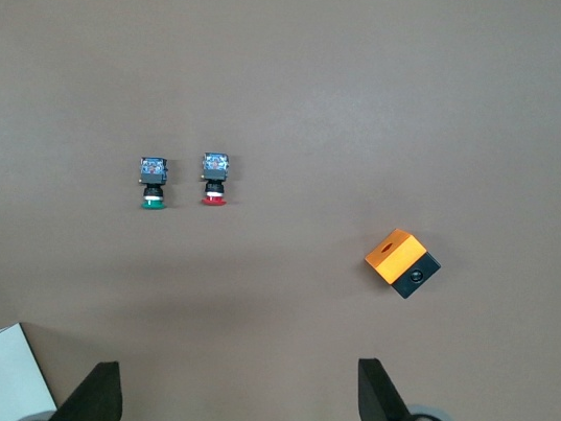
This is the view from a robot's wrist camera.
real distance the spot at pixel <192, 312> to the spot at pixel <554, 407> ... 62.7 cm
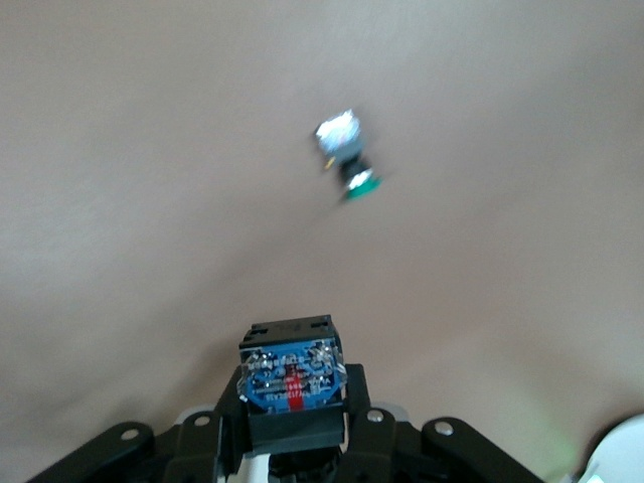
real distance the spot at pixel <555, 134> to the spot at pixel <420, 240> ... 17.9 cm
